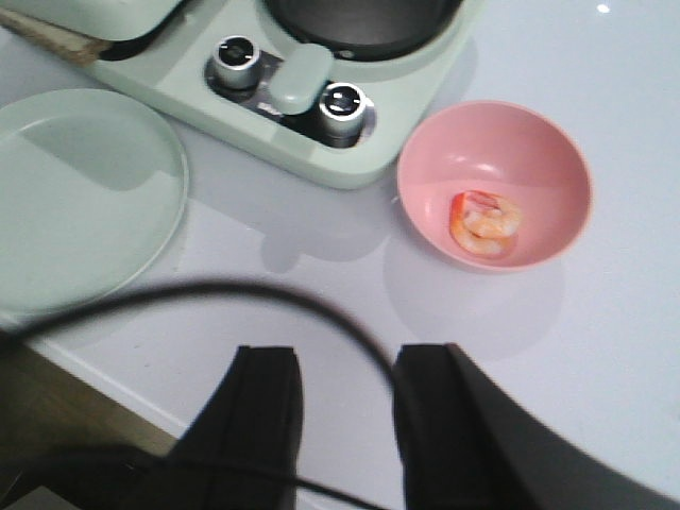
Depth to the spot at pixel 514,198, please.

41.0 centimetres

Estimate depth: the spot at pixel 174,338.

36.7 centimetres

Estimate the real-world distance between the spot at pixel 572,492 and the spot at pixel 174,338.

33.5 centimetres

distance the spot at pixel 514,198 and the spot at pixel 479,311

9.5 centimetres

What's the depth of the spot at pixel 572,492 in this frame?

6.5 centimetres

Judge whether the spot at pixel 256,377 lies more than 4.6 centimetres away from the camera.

yes

